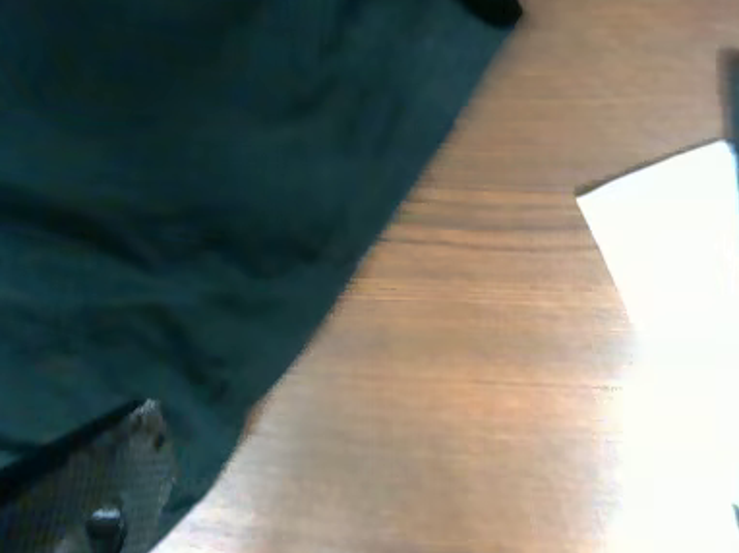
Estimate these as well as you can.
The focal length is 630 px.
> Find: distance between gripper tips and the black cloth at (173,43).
approximately 10.3 inches
